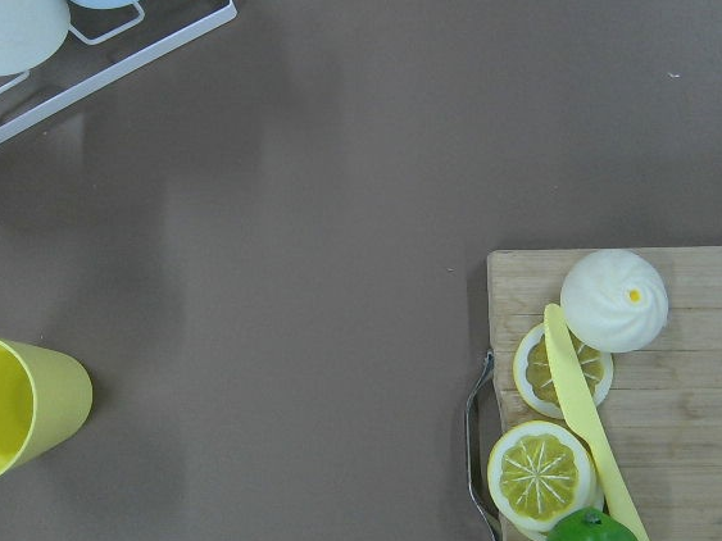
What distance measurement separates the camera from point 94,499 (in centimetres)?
37.0

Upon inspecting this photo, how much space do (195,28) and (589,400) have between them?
1.134 ft

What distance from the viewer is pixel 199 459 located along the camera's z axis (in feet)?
1.219

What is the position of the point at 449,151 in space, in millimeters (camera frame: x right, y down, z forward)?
(59, -79, 393)

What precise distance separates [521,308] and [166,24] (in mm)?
305

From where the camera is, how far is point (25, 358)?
30.9cm

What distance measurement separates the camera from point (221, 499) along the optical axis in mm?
368

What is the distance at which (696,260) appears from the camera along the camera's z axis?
1.191 feet

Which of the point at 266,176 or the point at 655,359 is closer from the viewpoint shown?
the point at 655,359

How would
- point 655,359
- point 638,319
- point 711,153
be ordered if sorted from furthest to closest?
point 711,153
point 655,359
point 638,319

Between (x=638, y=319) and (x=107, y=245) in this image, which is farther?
(x=107, y=245)

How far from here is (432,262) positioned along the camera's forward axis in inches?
15.09

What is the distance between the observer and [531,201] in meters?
0.387

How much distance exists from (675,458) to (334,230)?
0.246 meters

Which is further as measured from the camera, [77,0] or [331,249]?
[331,249]

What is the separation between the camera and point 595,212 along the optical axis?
1.261 ft

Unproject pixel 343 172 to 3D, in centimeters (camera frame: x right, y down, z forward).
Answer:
(-1.2, -6.5, 39.3)

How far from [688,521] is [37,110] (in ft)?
1.580

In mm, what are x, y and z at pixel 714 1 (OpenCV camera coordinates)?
(242, -184, 401)

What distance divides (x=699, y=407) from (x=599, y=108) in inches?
7.78

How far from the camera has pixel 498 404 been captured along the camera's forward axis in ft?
1.213

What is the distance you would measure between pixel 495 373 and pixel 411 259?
0.088 meters

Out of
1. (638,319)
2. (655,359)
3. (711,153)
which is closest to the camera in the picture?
(638,319)
